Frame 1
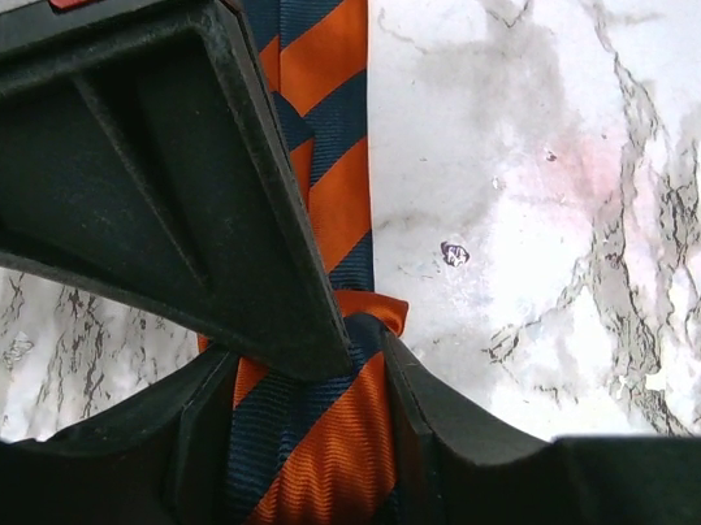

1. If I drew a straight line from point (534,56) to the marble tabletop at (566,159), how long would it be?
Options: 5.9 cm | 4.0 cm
4.0 cm
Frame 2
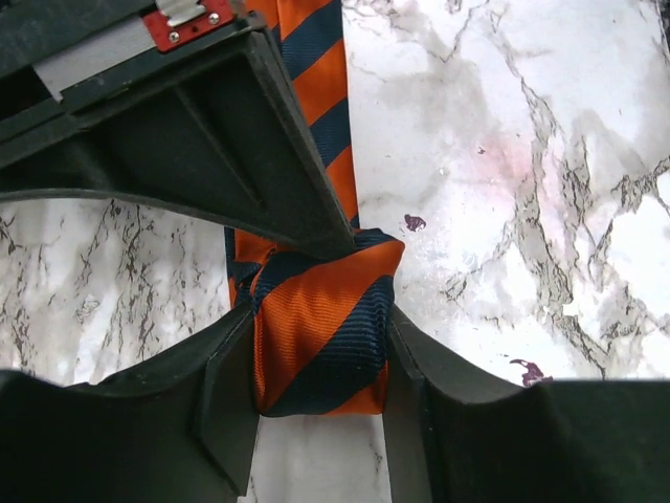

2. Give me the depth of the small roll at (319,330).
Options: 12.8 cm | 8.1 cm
12.8 cm
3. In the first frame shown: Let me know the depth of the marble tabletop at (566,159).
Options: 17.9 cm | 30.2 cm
17.9 cm
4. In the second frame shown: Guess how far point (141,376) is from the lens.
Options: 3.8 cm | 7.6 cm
7.6 cm
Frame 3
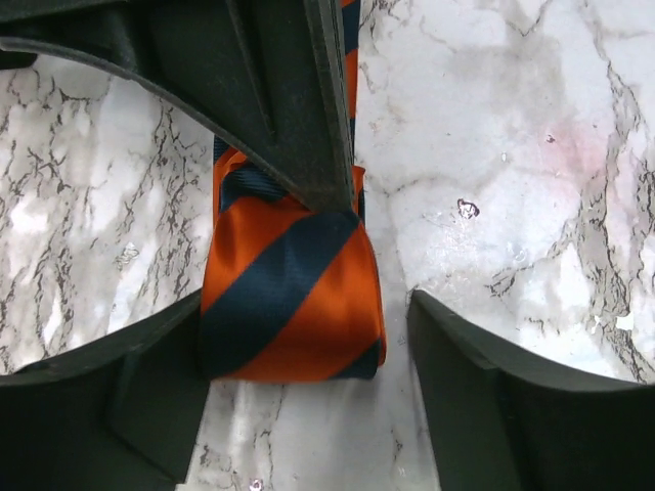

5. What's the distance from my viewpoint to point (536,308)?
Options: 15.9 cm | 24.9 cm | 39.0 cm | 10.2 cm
15.9 cm
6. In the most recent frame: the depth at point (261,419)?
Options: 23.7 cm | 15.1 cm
15.1 cm
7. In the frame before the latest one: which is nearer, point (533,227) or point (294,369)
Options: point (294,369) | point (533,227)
point (294,369)
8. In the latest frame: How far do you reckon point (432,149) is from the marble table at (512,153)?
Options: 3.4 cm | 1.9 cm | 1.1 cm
3.4 cm
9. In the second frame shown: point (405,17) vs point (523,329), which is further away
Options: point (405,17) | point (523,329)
point (405,17)
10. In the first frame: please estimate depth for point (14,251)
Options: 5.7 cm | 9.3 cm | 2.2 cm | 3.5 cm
9.3 cm
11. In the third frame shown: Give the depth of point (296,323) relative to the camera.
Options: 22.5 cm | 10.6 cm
10.6 cm
